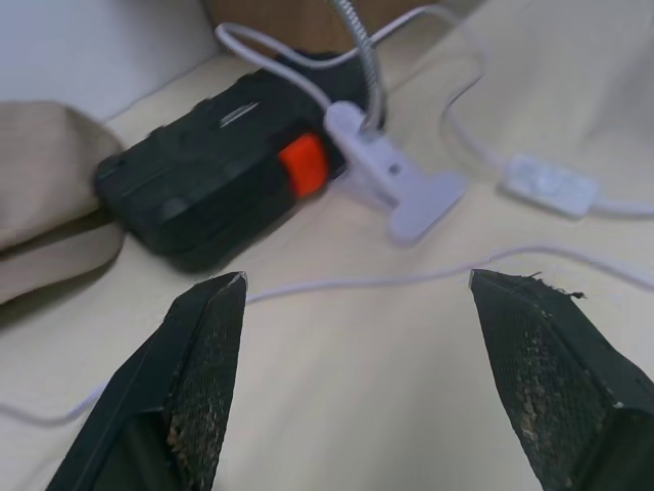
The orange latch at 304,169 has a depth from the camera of 31.9 cm.
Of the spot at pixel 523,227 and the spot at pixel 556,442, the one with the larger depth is the spot at pixel 523,227.
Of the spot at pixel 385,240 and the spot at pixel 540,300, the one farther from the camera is the spot at pixel 385,240.
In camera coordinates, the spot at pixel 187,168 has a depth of 30.0 cm.
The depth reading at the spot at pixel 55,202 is 31.1 cm.
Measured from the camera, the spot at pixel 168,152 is 31.8 cm away.
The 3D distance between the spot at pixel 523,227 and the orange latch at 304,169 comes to 16.5 cm.
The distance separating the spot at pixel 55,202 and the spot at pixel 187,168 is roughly 11.1 cm.
